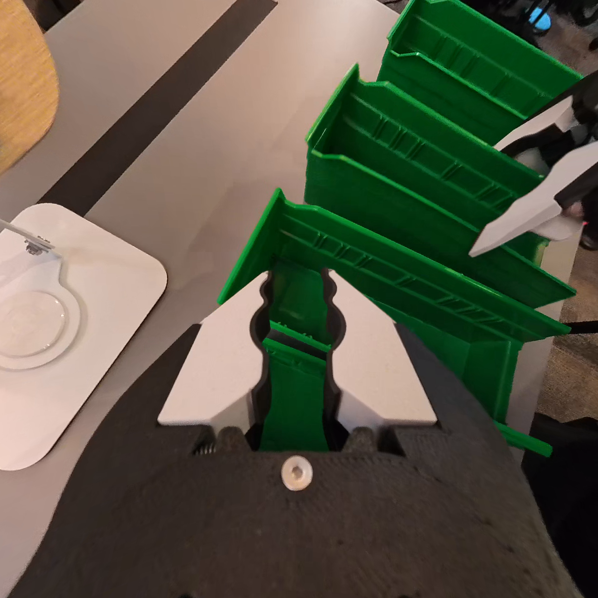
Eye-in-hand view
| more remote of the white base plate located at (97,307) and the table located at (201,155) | the table |
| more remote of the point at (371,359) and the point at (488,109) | the point at (488,109) |
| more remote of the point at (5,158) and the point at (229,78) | the point at (229,78) |
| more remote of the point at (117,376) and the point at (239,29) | the point at (239,29) |
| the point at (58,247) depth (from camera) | 26.2 centimeters |
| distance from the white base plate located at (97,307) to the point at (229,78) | 33.6 centimeters |
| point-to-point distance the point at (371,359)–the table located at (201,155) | 33.7 centimeters |
